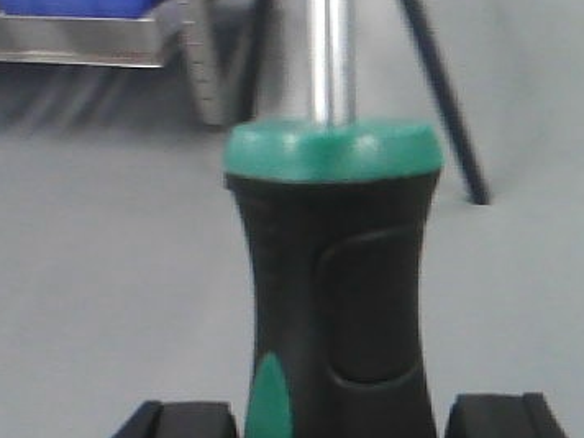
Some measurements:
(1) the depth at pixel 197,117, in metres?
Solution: about 2.049 m
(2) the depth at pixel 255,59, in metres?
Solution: about 1.576 m
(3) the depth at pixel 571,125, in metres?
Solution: about 1.853 m
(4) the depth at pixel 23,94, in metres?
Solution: about 2.204 m
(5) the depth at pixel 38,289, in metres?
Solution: about 1.639 m
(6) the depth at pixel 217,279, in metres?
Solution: about 1.606 m
